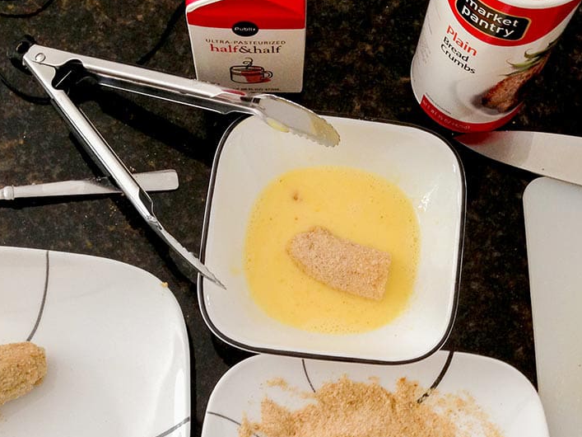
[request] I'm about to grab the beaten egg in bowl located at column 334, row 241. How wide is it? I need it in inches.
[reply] 6.5 inches.
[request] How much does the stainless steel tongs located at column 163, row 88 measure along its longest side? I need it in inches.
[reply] 7.7 inches.
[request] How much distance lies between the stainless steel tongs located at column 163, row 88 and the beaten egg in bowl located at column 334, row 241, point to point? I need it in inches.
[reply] 5.5 inches.
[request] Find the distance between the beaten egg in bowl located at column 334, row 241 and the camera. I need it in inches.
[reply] 22.4 inches.
